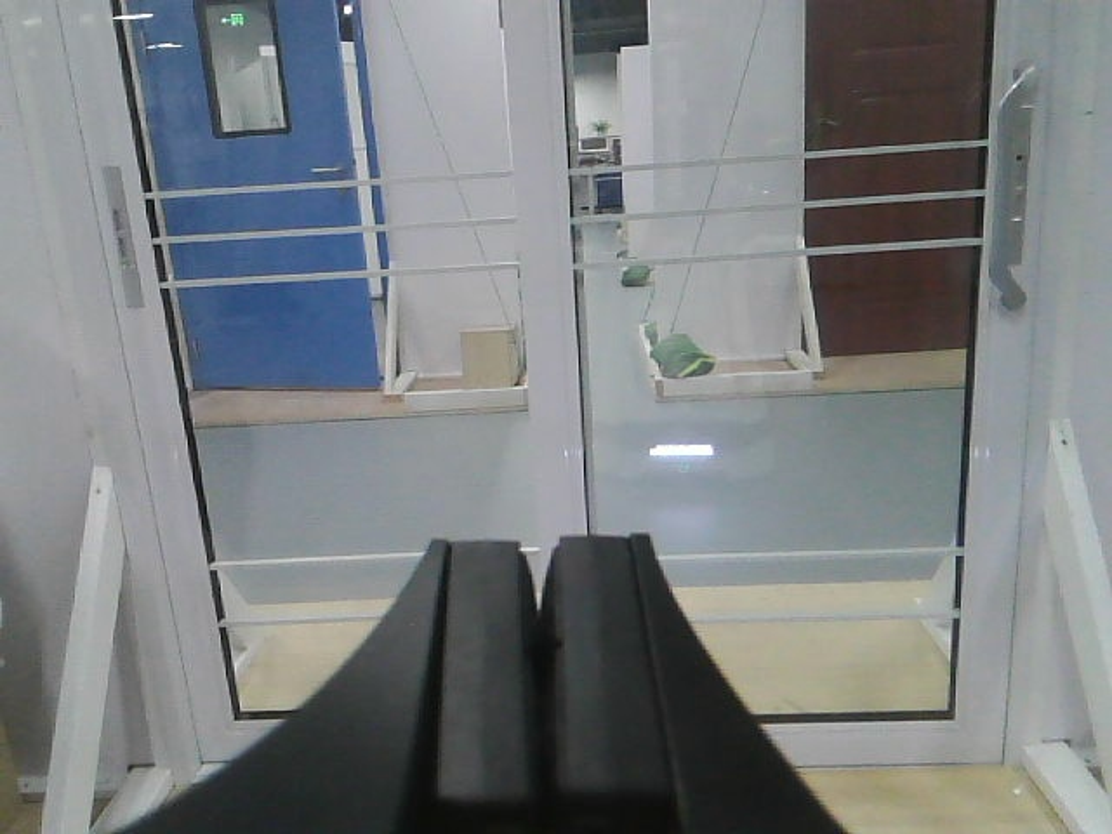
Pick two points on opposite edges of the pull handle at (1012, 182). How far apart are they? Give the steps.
Physical span ≈ 32.0 cm
Edge pixels: (1006, 308), (1018, 68)
Span in pixels = sqrt((1018 - 1006)^2 + (308 - 68)^2) = 240 px
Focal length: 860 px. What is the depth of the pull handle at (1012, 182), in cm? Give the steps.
Depth = focal length * physical span / span in pixels = 860 * 32.0 / 240 = 114.7 cm
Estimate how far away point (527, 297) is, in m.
1.259
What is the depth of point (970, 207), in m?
1.209
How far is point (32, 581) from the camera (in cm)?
141.5
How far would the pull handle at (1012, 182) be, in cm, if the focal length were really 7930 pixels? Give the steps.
Depth = focal length * physical span / span in pixels = 7930 * 32.0 / 240 = 1057.3 cm
